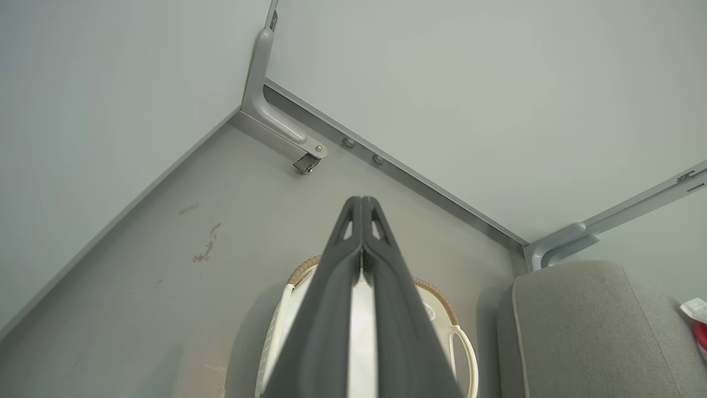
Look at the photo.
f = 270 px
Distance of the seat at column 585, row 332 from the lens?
Looks like 0.45 m.
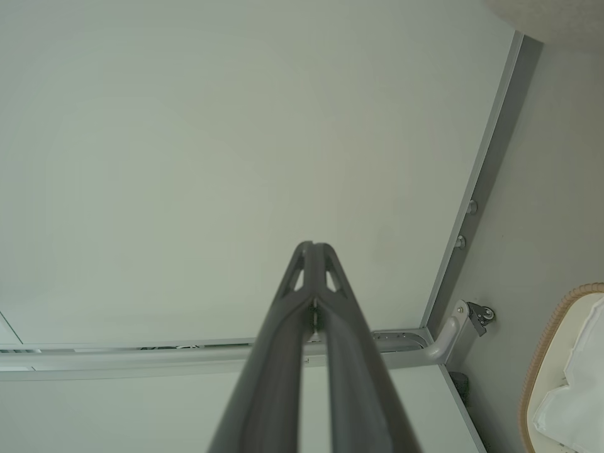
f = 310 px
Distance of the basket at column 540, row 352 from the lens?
Looks like 0.40 m.
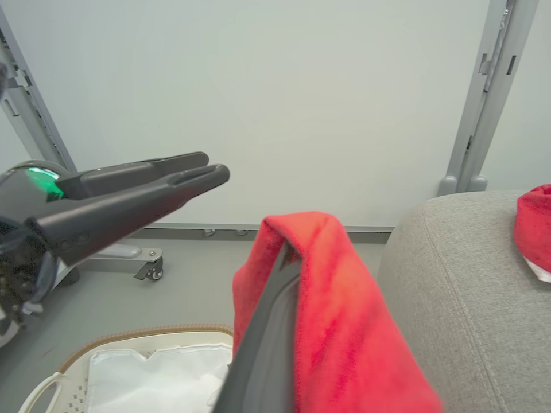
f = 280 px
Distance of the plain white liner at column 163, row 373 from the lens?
Looks like 0.48 m.
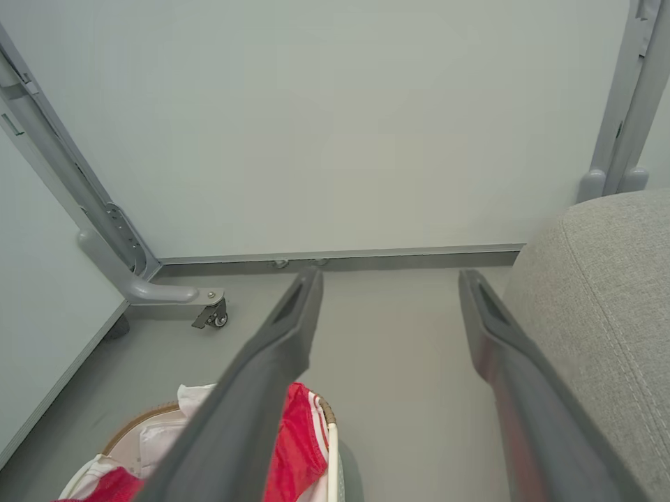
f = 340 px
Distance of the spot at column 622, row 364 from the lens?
Looks like 0.20 m.
